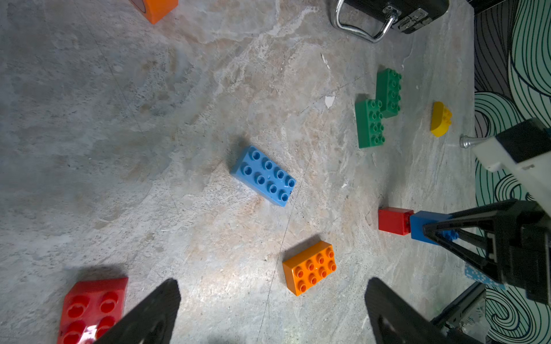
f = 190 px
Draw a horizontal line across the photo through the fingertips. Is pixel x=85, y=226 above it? Yes.
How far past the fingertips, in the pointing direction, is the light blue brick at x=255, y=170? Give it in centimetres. 10.8 centimetres.
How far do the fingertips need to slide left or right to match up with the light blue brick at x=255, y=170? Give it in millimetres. Left 16 millimetres.
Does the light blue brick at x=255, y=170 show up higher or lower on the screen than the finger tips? Higher.
